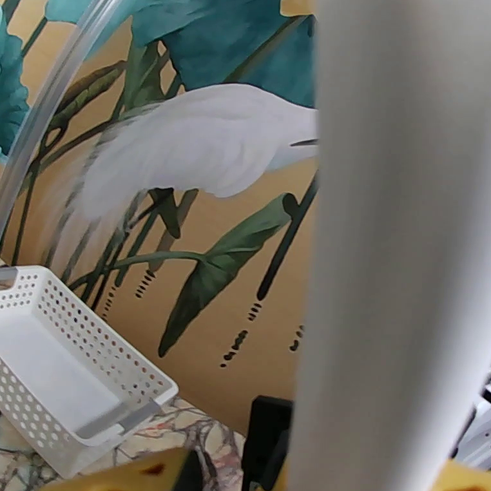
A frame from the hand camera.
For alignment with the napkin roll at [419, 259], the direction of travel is right.
